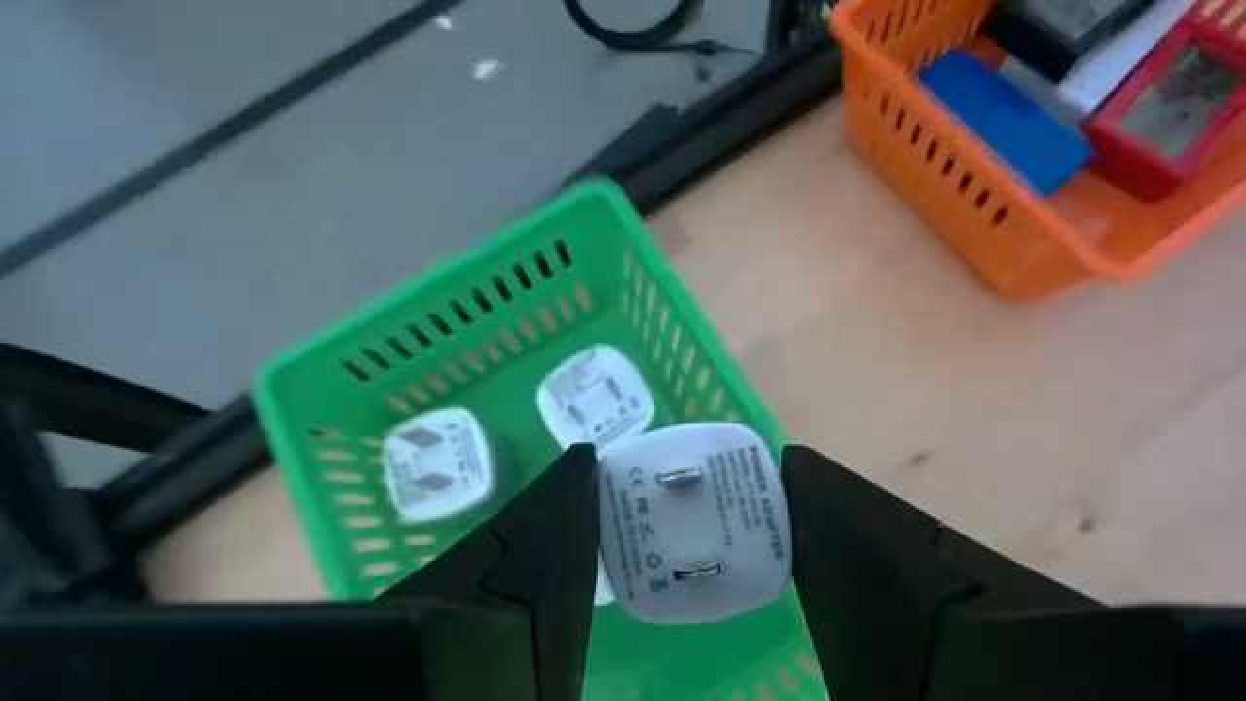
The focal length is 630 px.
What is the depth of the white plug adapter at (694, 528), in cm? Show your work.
Physical span ≈ 2.9 cm
Edges: (686, 424), (702, 622)
Span in pixels = √((702 - 686)² + (622 - 424)²) = 199 px
Distance from the camera = focal length × physical span / span in pixels = 630 × 2.9 / 199 = 9.2 cm
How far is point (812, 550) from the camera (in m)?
0.088
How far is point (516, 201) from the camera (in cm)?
124.0
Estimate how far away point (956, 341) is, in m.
0.205
